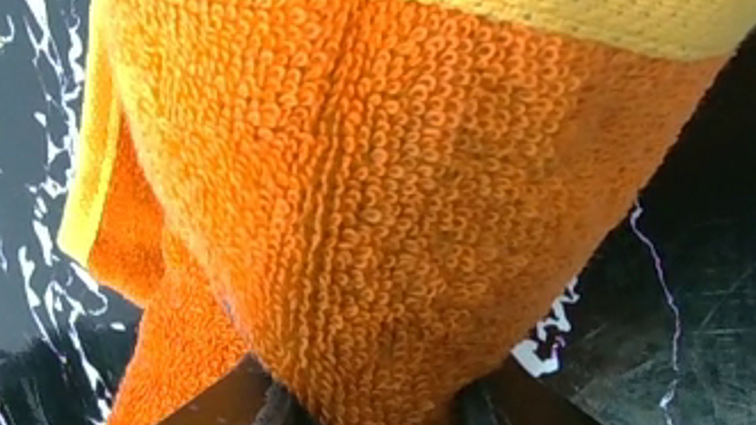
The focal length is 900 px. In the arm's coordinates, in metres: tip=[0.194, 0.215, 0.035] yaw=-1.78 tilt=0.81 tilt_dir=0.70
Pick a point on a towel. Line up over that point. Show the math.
Towel: at (419, 10)
Where the gripper would land: (467, 265)
Offset right in the image ≈ 0.035 m, after correcting for the viewing angle (in raw pixels, the point is left of the landing spot)
Offset up in the image ≈ 0.062 m
Image right, in the arm's axes = (cos(yaw), sin(yaw)) = (cos(-1.78), sin(-1.78)) = (-0.208, -0.978)
Image up, in the arm's axes = (-sin(yaw), cos(yaw)) = (0.978, -0.208)
Move = offset right · image right + offset up · image up = 0.035 · (-0.208, -0.978) + 0.062 · (0.978, -0.208) = (0.053, -0.047) m
Target = tip + move = (0.194, 0.215) + (0.053, -0.047) = (0.247, 0.168) m
Distance to move = √(0.053² + (-0.047)²) = 0.071 m
Lined up before the move (within 0.02 m)? 0.071 ≥ 0.02, so no
